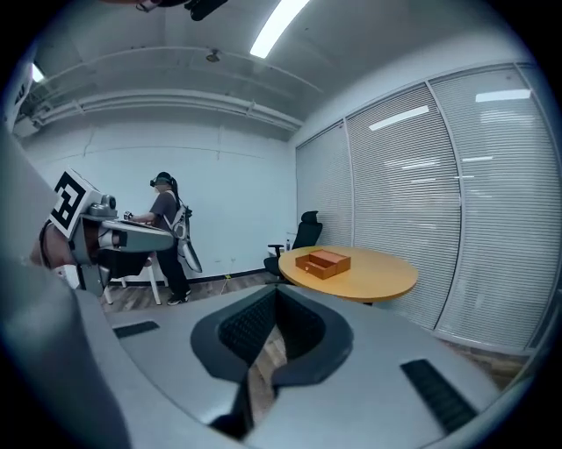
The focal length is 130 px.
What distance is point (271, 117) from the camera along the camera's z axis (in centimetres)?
193.7

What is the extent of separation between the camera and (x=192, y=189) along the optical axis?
5.981 ft

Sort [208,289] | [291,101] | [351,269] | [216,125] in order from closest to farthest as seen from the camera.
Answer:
1. [351,269]
2. [208,289]
3. [216,125]
4. [291,101]

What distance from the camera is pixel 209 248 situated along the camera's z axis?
1985mm

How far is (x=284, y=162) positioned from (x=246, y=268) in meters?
2.200

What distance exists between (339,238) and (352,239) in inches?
8.29

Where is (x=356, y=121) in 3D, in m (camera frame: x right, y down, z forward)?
(0.940, -1.247, 1.278)

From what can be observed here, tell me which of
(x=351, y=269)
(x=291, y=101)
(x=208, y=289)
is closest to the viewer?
(x=351, y=269)

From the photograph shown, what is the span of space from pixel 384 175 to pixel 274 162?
1912 millimetres

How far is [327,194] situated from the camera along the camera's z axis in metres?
1.816

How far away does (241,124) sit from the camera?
2.113 metres

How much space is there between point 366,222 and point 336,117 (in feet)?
4.902

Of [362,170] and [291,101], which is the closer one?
[362,170]

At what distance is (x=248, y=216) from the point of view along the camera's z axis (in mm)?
2279

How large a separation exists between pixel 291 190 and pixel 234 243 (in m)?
1.442

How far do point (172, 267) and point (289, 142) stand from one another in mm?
2917

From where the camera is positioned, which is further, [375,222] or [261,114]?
[261,114]

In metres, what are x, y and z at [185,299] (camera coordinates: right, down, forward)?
(-1.228, 1.003, 1.349)

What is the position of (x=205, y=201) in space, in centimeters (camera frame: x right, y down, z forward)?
(-119.3, -32.8, 193.3)

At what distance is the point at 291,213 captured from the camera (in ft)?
8.448

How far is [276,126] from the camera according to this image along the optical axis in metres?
2.461

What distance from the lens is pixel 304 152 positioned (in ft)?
7.175

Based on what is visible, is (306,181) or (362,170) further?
(306,181)
